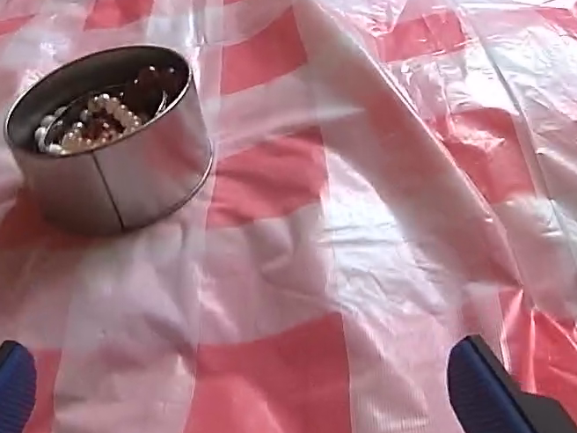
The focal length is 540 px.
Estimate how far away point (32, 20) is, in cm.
42.0
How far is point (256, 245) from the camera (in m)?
0.219
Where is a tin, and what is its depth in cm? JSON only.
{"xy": [117, 174], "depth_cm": 23.1}
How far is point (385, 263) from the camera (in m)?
0.195
